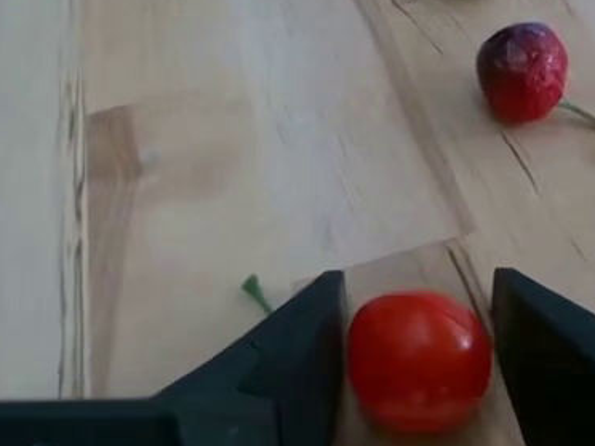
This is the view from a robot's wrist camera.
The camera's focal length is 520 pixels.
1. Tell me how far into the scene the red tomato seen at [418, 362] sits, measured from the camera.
The camera is 3.5 inches from the red tomato seen at [418, 362].
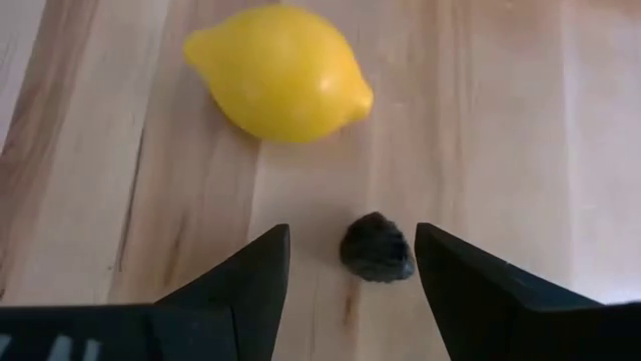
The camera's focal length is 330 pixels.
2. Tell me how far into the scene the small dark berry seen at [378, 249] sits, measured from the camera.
The camera is 4.2 inches from the small dark berry seen at [378, 249].
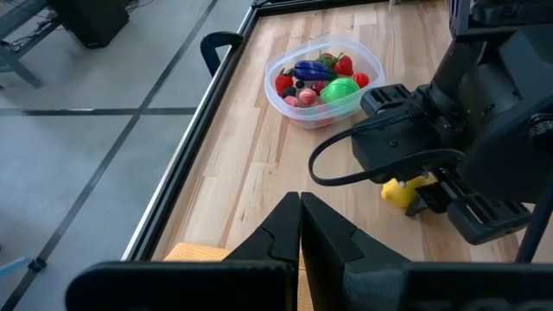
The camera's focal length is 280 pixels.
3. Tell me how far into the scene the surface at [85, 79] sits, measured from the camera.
The camera is 103.2 inches from the surface at [85, 79].
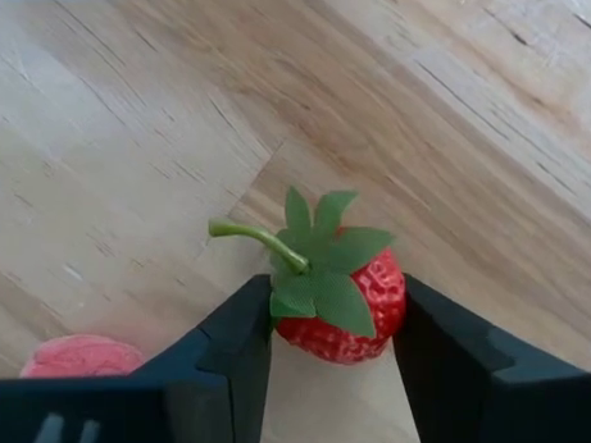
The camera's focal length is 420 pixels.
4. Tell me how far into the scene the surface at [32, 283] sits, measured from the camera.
The camera is 4.6 inches from the surface at [32, 283].
